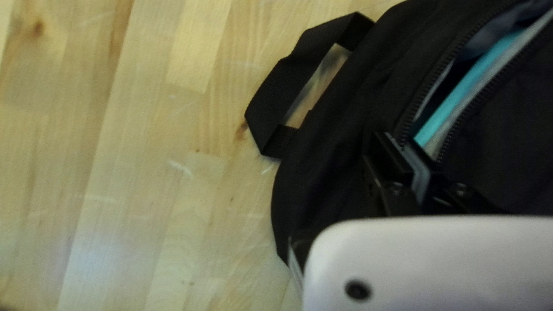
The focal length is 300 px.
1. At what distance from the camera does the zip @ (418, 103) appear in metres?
0.143 m
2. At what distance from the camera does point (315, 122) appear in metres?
0.218 m
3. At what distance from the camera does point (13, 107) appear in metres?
0.177 m
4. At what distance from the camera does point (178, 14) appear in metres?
0.195 m
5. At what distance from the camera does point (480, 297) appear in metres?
0.063 m
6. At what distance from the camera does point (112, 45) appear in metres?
0.187 m
